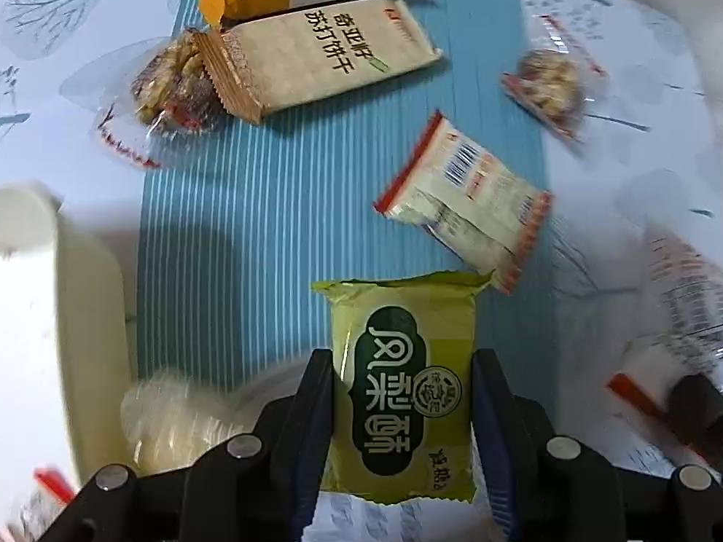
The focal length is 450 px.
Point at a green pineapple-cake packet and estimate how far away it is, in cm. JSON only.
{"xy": [404, 376], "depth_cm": 11.3}
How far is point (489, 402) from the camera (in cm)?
9.6
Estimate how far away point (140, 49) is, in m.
0.209
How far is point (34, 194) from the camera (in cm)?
11.0
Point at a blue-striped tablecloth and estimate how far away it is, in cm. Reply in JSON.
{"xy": [283, 209], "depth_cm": 21.6}
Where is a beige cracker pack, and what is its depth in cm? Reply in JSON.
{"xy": [327, 56], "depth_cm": 21.2}
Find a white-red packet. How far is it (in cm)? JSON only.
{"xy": [466, 202], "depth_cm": 22.7}
